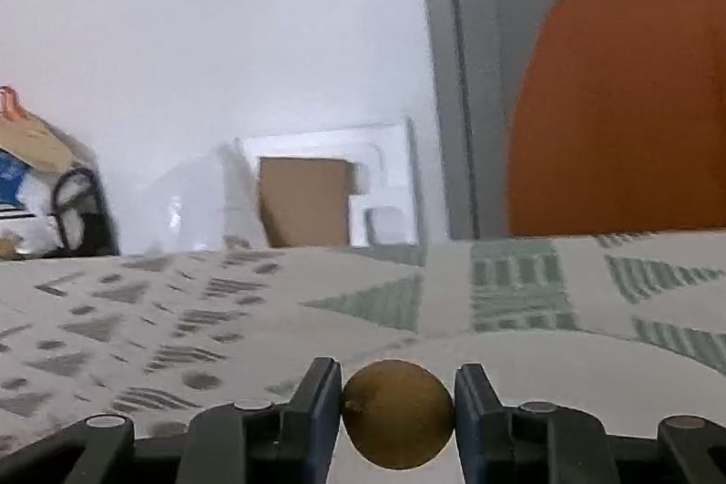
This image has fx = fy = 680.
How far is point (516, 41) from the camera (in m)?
1.56
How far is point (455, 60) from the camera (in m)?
1.60
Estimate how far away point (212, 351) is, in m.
0.37
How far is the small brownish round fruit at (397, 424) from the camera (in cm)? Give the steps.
Actual size ≈ 2.1 cm
Endpoints: (397, 361), (397, 469)
Size in pixels = 469 - 361 = 108 px
Depth = focal length * actual size / size in pixels = 680 * 2.1 / 108 = 13.2 cm
